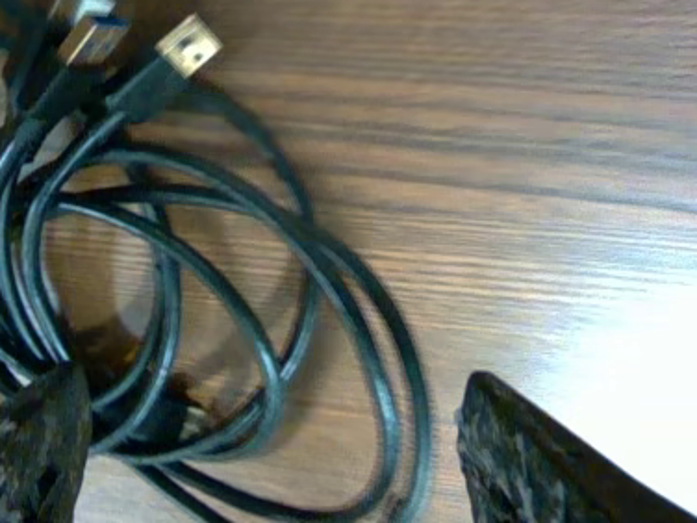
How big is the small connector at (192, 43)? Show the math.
Real size ~ 1.3 cm
Edge pixels: (170, 62), (209, 30)
Size in the image = sqrt((209 - 170)**2 + (62 - 30)**2) = 50 px
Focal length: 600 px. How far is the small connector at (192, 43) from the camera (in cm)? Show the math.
Distance = focal length * real size / size in the image = 600 * 1.3 / 50 = 15.6 cm
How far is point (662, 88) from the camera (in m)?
0.15
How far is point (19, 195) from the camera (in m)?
0.18
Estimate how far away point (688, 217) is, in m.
0.15
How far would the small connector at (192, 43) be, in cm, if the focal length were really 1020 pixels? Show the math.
Distance = focal length * real size / size in the image = 1020 * 1.3 / 50 = 26.5 cm
